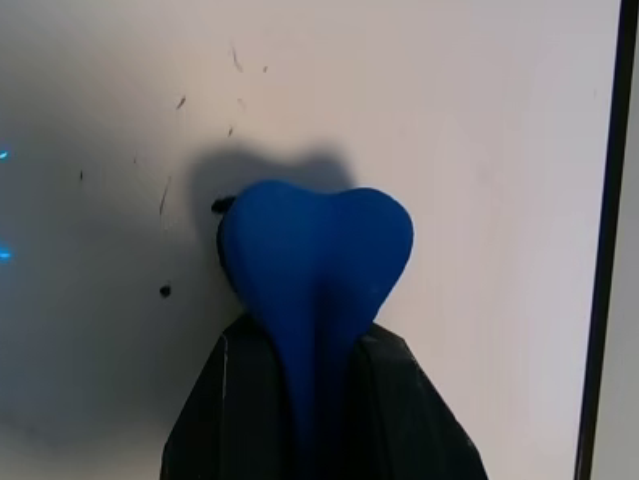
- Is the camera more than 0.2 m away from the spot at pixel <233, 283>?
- no
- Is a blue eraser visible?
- yes
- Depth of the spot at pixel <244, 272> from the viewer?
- 0.111 m
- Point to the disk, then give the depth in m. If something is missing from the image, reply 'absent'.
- absent
